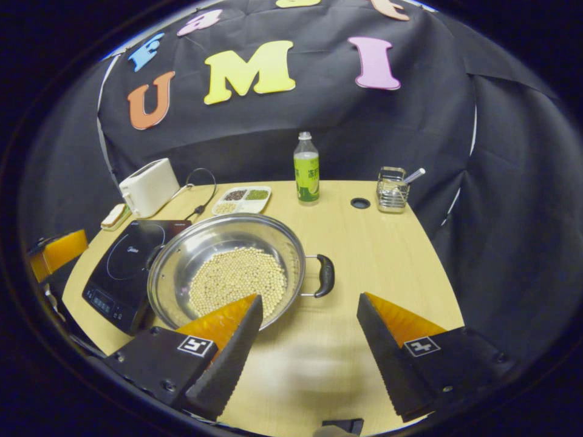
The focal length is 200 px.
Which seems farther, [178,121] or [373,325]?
[178,121]

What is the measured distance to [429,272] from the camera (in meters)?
0.30

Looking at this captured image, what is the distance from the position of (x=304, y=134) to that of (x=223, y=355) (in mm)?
476

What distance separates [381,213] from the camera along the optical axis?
1.546 feet

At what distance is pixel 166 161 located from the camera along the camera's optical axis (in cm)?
60.9

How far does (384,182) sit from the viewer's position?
42.4 cm

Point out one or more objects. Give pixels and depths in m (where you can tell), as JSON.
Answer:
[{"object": "shiny steel pot", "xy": [180, 267], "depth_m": 0.325}, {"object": "green bottle", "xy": [306, 170], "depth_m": 0.461}, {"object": "wire cup", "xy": [392, 190]}, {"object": "white toaster", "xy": [150, 187], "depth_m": 0.536}, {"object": "black induction cooktop", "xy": [122, 264]}]

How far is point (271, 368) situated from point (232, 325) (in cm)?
20.0

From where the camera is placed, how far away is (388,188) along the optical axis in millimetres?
431

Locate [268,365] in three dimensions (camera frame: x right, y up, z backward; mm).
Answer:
(-41, -240, -202)

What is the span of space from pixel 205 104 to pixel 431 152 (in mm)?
919

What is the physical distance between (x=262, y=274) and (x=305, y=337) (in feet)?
0.48

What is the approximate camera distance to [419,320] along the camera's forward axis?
0.08 meters

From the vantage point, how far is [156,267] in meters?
0.28

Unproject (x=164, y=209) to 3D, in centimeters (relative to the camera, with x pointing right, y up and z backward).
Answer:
(-46.7, 4.2, -59.9)

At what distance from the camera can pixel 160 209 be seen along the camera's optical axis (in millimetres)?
599

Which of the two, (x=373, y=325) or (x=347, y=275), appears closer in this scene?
(x=373, y=325)

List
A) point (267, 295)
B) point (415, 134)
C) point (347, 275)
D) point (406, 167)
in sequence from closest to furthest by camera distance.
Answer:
1. point (267, 295)
2. point (347, 275)
3. point (415, 134)
4. point (406, 167)
